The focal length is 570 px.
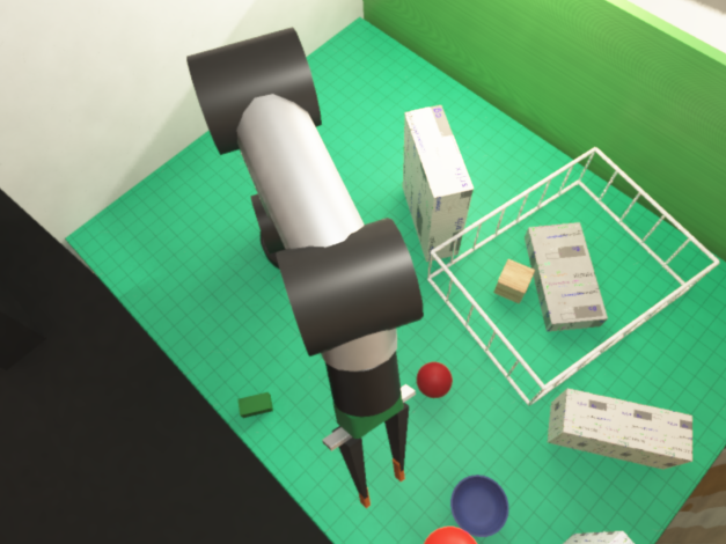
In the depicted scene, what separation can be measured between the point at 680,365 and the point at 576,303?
190 millimetres

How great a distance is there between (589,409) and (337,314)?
1.601 feet

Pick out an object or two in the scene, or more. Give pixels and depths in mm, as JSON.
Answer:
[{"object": "block", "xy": [255, 405], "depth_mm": 900}, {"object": "box", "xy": [621, 429], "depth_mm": 792}, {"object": "ball", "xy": [434, 380], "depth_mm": 871}, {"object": "cube", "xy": [513, 281], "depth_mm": 944}]

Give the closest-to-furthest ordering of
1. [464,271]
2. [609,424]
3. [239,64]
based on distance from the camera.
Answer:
[239,64] < [609,424] < [464,271]

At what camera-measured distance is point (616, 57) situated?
889 mm

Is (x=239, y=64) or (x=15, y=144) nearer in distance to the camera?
(x=239, y=64)

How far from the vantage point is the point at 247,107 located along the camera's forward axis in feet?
1.814

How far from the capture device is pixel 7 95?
82.1 centimetres

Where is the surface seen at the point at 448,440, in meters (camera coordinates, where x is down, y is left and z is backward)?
(0.260, -0.132, -0.886)

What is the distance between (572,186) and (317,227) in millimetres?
708

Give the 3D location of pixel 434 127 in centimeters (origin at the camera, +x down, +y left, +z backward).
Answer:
(-22.3, -11.1, -88.3)

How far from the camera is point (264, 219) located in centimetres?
91.0

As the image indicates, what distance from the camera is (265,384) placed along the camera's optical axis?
93.6 centimetres

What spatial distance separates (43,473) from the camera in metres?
1.476

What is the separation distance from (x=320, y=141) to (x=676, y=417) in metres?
0.626

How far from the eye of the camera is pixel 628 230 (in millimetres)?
1021

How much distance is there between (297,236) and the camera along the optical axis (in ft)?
1.720

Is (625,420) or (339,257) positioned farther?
(625,420)
